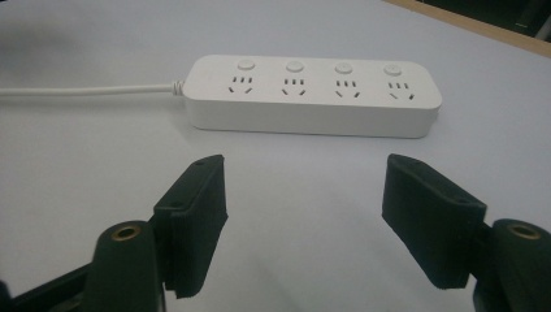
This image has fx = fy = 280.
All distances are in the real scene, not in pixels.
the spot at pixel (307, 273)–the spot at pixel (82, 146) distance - 19.4 cm
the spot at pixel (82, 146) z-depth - 22.0 cm
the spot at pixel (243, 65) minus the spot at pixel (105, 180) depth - 4.1 cm
